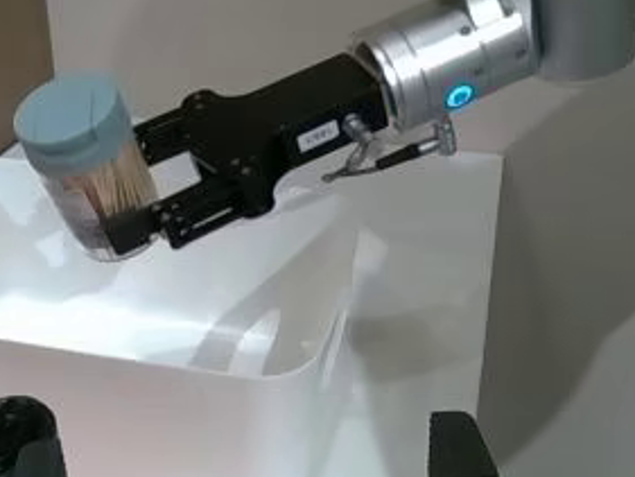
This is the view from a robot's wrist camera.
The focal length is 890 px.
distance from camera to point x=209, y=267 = 0.620 metres
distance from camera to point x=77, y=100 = 0.383 metres
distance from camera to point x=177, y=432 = 0.442 metres
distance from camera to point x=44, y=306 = 0.641 metres
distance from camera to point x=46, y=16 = 0.925 metres
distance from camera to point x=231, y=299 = 0.630 metres
